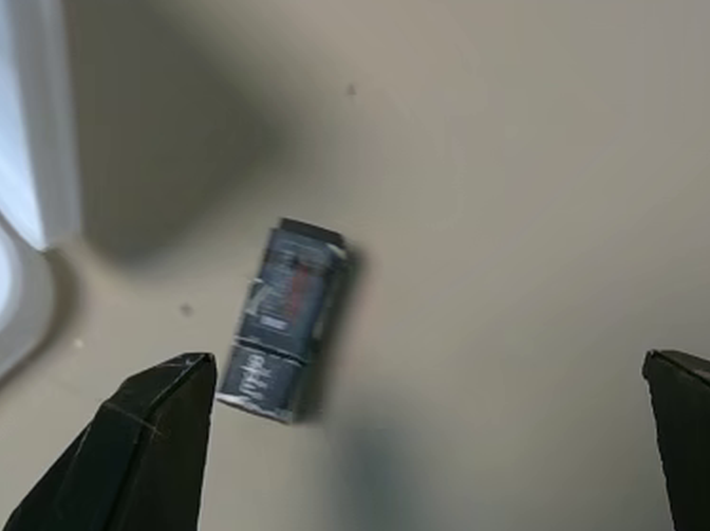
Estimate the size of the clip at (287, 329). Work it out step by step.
Actual size ≈ 4.3 cm
Opposite edges: (262, 415), (318, 228)
Size in the image = √((318 − 262)² + (415 − 228)²) = 195 px
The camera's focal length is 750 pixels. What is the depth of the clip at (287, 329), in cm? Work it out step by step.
Depth = focal length × actual size / size in the image = 750 × 4.3 / 195 = 16.5 cm
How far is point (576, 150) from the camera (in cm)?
17.8
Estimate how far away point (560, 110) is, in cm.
18.1
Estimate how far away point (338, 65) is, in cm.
18.7
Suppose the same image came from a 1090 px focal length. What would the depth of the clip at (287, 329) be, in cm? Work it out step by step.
Depth = focal length × actual size / size in the image = 1090 × 4.3 / 195 = 24.0 cm
